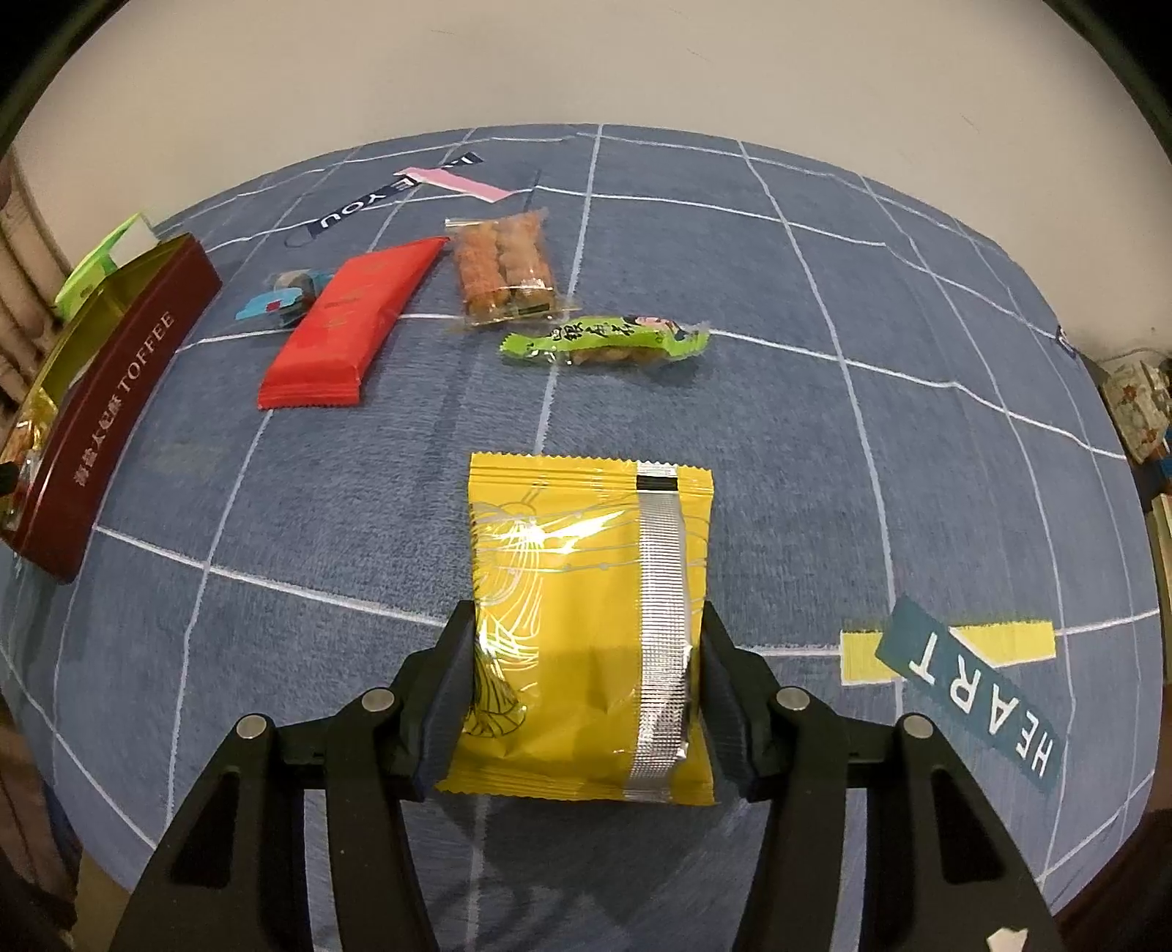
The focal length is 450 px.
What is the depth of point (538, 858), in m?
0.092
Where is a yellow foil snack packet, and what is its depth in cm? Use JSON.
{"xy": [587, 553], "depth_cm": 11.5}
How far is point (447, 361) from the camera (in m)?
0.168
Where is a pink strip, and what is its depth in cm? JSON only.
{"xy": [437, 176], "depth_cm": 25.4}
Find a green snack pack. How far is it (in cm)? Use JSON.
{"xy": [641, 338], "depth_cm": 15.1}
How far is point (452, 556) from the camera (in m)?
0.132
